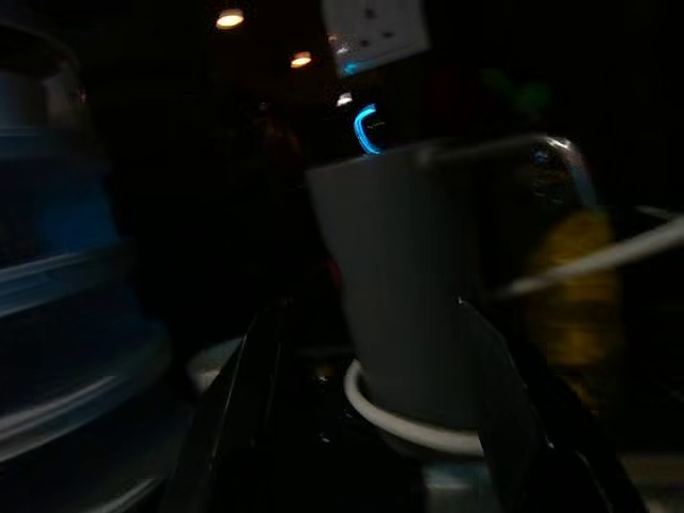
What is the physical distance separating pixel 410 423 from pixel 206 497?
239 millimetres

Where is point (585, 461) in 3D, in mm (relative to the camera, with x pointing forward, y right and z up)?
(63, 37, -31)

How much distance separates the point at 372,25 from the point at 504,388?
40.8cm

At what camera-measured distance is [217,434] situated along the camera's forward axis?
2.63 inches

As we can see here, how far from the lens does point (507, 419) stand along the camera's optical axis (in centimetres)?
7.8

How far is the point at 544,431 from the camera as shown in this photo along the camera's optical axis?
0.222 feet

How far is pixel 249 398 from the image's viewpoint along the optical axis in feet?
0.240

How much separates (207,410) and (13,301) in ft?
1.025

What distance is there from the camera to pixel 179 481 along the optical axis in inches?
2.42

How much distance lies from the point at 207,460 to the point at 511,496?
0.167 ft

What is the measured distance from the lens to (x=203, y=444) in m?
0.066

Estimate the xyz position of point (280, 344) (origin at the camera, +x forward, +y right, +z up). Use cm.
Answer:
(8.6, -1.2, -1.9)

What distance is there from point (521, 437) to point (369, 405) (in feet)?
0.796

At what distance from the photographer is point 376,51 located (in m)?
0.419

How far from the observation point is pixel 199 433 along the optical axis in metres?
0.068

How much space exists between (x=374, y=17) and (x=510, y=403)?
41.4 cm

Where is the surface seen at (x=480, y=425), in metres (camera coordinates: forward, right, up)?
(0.086, 0.028, -0.035)

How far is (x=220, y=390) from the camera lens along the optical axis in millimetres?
75
